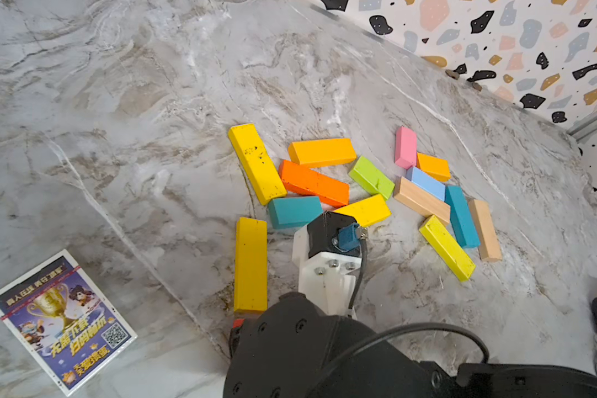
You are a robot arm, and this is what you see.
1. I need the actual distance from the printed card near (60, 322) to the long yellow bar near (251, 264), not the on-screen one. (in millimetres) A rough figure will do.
162
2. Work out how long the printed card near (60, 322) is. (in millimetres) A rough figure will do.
86
